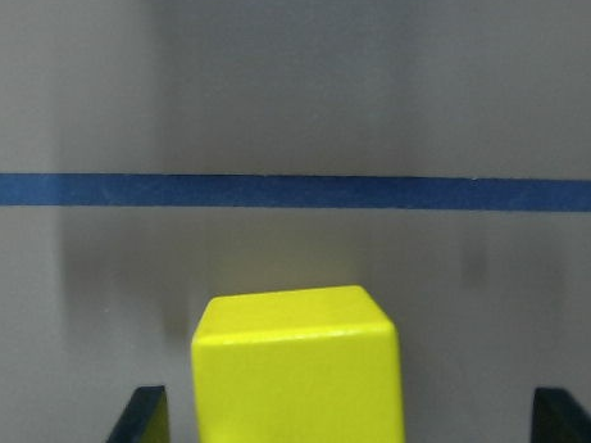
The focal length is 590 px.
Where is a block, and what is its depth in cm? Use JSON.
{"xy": [298, 375], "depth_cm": 13.9}
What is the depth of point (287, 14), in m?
0.179
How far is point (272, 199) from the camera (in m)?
0.183
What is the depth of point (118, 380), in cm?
18.4
